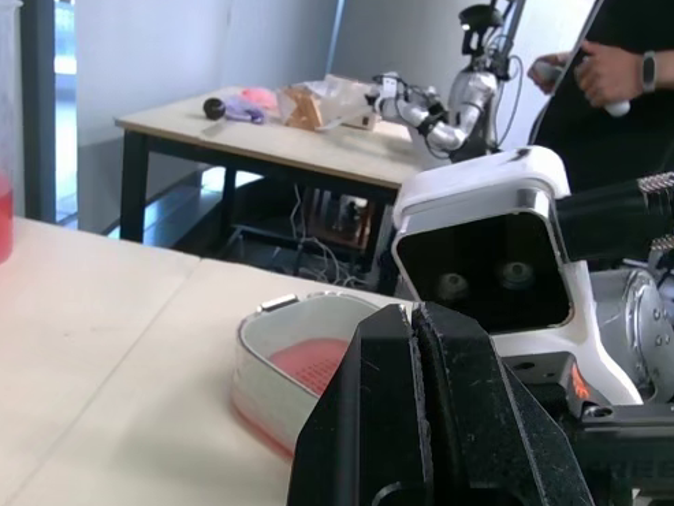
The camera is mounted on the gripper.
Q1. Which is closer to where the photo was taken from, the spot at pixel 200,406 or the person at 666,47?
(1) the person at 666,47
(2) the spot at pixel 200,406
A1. 2

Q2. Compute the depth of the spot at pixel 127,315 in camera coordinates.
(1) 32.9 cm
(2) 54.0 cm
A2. 2

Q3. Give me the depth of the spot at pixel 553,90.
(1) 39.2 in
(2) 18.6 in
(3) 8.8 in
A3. 1

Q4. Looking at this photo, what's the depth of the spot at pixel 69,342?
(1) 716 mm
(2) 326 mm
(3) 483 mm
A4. 3

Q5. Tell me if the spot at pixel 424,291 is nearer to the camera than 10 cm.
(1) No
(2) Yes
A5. 1

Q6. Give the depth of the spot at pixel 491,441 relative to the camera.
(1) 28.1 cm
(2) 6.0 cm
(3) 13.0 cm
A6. 2

